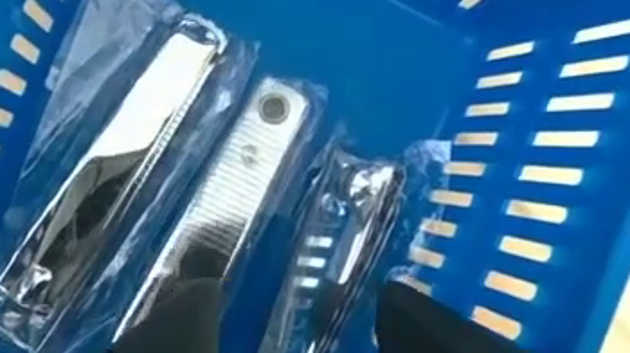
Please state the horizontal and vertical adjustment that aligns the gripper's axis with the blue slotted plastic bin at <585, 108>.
right by 4.8 cm and up by 3.5 cm

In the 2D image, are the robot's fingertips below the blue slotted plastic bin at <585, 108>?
yes

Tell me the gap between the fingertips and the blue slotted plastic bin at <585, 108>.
5.9 cm

